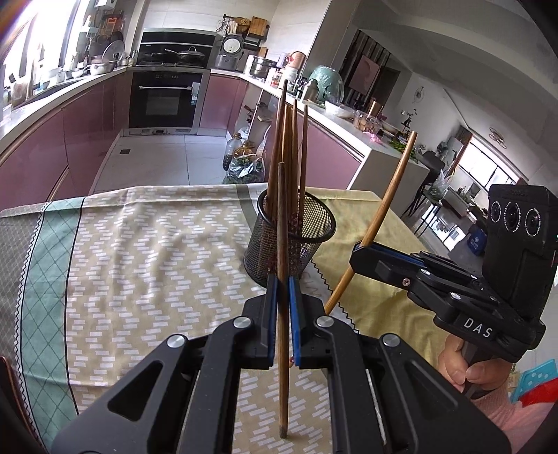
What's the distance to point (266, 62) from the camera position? 63.6in
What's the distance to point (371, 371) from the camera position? 2.5in
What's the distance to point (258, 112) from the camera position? 63.7in
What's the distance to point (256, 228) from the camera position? 9.2in
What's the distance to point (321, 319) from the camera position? 3.1in
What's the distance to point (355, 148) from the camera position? 30.1in
